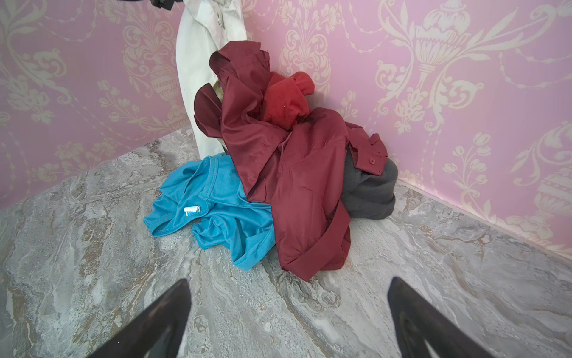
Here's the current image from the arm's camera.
How far do I need to slide sideways to line up with the cloth near (201,189) in cm?
=> 14.9 cm to the left
so is the dark grey garment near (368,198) left of the tool tip or what
=> no
Would a 40 cm advance of the TCP along its approach vector fall short of the cloth near (201,189)?
=> no
